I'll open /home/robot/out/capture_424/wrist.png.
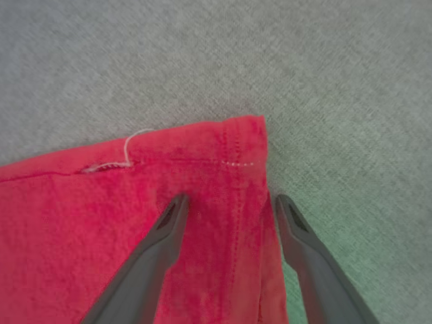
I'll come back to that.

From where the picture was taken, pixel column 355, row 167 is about 4.1 inches away.
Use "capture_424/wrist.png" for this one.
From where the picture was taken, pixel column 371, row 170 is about 4.1 inches away.
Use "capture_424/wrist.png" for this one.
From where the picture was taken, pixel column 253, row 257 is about 4.0 inches away.
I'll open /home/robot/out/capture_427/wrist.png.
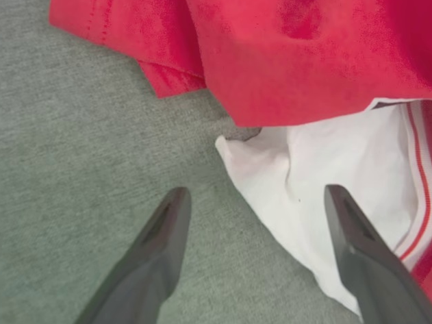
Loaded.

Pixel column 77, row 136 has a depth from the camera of 5.7 inches.
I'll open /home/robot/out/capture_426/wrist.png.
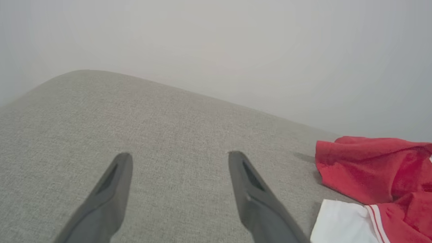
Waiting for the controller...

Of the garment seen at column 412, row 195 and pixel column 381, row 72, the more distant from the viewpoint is pixel column 381, row 72.
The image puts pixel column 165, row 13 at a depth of 22.0 inches.
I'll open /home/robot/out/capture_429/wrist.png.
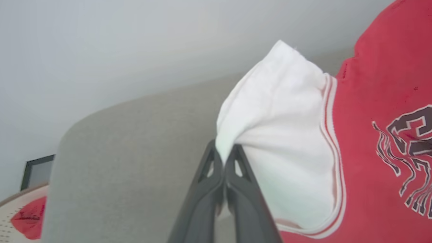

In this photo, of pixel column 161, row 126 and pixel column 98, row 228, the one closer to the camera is pixel column 98, row 228.
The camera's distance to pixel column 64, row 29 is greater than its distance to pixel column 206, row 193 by 15.2 inches.
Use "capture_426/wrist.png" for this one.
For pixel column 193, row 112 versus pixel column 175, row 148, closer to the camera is pixel column 175, row 148.
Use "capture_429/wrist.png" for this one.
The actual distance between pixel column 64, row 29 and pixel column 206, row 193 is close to 20.7 inches.
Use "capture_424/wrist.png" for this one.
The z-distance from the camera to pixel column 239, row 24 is 4.3 inches.
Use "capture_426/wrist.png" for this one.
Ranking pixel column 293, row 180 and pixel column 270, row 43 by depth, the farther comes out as pixel column 270, row 43.
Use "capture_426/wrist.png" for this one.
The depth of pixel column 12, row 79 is 24.8 inches.
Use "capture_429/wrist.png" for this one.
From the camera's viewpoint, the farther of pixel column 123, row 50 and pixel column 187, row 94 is pixel column 123, row 50.
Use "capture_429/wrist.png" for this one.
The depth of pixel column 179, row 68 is 23.6 inches.
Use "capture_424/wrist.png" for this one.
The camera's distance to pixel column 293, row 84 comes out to 4.2 inches.
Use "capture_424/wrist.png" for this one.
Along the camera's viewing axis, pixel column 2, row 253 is 4.4 inches out.
